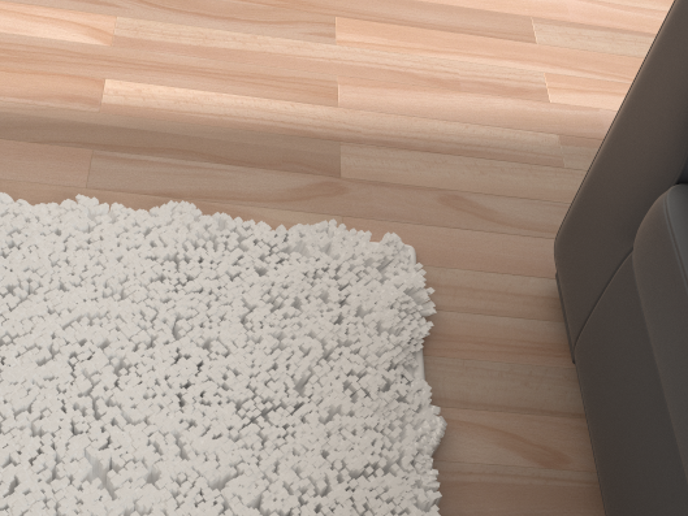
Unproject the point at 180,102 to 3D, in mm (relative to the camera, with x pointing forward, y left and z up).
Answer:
(1979, 286, 271)

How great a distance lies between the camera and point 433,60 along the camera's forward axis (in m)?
2.18

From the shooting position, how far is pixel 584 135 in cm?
213

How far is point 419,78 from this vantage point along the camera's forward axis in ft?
7.02

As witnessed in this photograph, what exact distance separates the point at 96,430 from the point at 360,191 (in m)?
0.63

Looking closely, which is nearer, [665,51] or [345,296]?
[665,51]

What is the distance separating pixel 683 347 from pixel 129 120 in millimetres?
1025

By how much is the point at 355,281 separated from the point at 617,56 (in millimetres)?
877

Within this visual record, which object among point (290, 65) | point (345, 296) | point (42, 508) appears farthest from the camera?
point (290, 65)

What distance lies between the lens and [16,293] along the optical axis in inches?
64.5

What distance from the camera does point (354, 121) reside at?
2.03 m

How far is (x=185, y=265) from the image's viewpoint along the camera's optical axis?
5.63 ft

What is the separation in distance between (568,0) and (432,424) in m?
1.13

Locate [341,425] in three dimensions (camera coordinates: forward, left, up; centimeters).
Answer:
(161, 0, -23)

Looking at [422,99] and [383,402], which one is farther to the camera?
[422,99]

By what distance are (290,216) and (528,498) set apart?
57 cm

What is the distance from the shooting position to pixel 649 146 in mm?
1496

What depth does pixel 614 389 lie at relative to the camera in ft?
5.10

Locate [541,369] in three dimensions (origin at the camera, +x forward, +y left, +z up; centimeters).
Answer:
(178, -30, -17)

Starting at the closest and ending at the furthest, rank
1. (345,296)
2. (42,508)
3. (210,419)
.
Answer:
(42,508) → (210,419) → (345,296)

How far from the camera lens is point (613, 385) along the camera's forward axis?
1559 mm

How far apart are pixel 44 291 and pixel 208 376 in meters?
0.27

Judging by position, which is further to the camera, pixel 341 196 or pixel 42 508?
pixel 341 196
